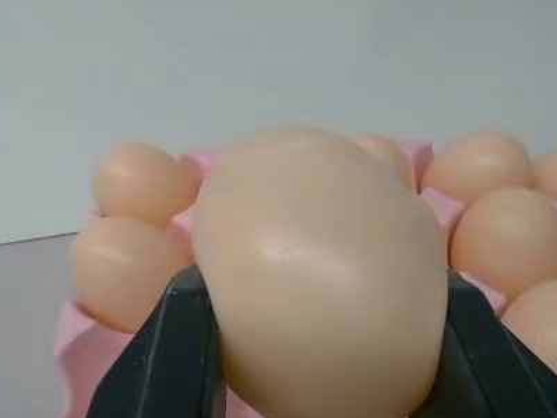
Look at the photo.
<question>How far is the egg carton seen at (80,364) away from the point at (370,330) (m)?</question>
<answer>About 0.128 m.</answer>
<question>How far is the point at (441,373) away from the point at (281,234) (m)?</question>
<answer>About 0.028 m.</answer>
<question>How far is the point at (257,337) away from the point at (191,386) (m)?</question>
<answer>About 0.013 m.</answer>
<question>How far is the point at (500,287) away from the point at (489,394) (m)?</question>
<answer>About 0.142 m.</answer>
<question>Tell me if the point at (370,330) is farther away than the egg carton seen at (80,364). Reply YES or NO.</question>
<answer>NO.</answer>
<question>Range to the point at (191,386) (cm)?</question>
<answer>About 6.2 cm.</answer>
